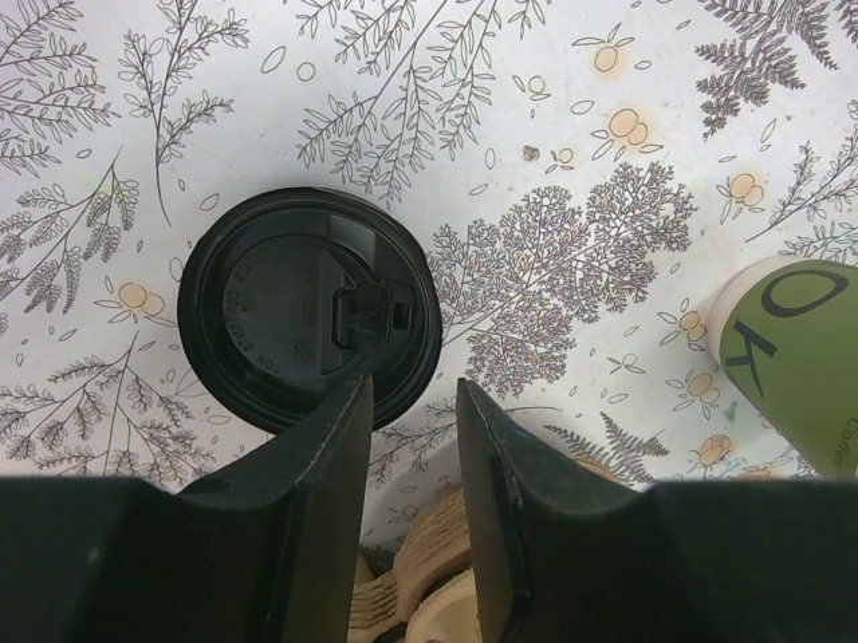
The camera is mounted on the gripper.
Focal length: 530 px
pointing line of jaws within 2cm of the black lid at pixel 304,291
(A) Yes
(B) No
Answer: B
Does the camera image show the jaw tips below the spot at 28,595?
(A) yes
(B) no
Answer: B
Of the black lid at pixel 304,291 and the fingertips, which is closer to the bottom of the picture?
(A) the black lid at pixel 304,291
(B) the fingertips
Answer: B
